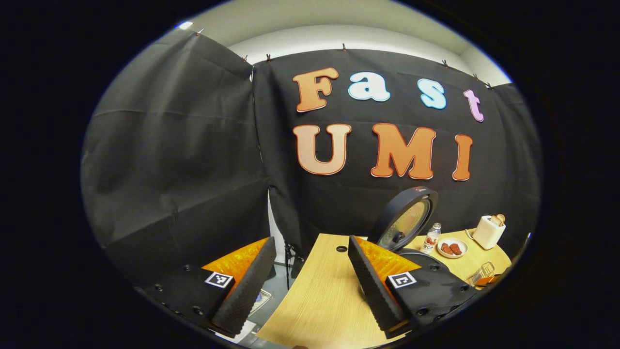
Input: How far apart, point to point, are point (377, 72) and point (346, 118) (m)? A rough figure will do. Format: JSON
Output: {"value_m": 0.41}
Input: Is it point (222, 77) or point (275, 131) that's closer to the camera? Format: JSON
Output: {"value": "point (222, 77)"}
Input: Which is the more faraway one, point (346, 118) or point (307, 238)? Format: JSON
Output: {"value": "point (307, 238)"}
Input: Less than 0.4 m between the lens and point (312, 122)? Format: JSON
Output: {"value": false}
